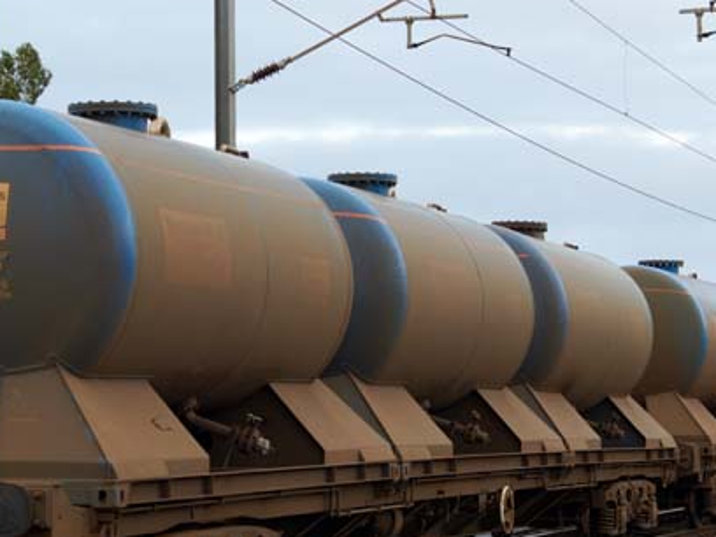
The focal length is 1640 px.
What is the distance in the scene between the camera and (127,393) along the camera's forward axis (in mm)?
10667

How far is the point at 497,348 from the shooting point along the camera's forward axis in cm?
1595

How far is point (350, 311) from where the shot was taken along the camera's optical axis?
13.1 meters

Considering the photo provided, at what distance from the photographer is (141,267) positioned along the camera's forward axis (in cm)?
1041

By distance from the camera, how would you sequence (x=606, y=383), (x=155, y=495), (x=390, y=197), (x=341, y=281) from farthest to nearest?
1. (x=606, y=383)
2. (x=390, y=197)
3. (x=341, y=281)
4. (x=155, y=495)

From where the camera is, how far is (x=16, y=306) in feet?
33.9

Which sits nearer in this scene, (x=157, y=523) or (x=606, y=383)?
(x=157, y=523)

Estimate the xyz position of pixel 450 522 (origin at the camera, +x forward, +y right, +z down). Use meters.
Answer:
(15.50, 0.87, 2.40)

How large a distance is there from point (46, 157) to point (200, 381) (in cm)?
205

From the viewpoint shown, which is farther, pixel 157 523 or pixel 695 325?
pixel 695 325

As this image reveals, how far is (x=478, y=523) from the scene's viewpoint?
52.2ft

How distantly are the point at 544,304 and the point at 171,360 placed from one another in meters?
7.39

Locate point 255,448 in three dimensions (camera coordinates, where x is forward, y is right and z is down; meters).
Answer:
(12.11, -0.75, 1.32)

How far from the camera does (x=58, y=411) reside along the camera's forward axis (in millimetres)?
10136

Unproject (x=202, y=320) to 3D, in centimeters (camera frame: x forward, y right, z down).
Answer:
(1110, -104, 35)

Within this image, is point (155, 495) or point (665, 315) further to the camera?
point (665, 315)

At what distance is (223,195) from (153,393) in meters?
1.56

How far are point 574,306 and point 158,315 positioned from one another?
8.14 meters

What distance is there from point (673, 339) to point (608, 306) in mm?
3099

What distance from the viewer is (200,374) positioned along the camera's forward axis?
11429 mm

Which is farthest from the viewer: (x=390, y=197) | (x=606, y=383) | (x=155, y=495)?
(x=606, y=383)

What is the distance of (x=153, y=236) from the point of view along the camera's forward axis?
10576mm

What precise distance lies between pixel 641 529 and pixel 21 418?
1345 centimetres
